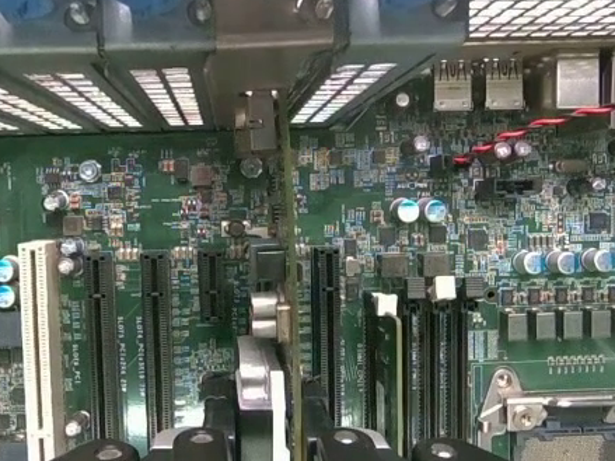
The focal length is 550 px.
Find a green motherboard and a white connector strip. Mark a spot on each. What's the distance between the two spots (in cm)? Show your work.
Green motherboard: at (171, 201), depth ≈ 20.2 cm
White connector strip: at (39, 346), depth ≈ 19.0 cm
Difference across the image ≈ 6.7 cm
Depth difference = 20.2 - 19.0 = 1.2 cm
Straight-line distance = √(difference across the image² + depth difference²) = √(6.7² + 1.2²) = 6.8 cm
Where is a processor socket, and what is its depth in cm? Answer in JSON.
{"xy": [576, 423], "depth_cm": 20.5}
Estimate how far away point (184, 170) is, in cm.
20.1
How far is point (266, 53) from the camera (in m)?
0.098
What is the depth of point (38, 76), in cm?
10.9
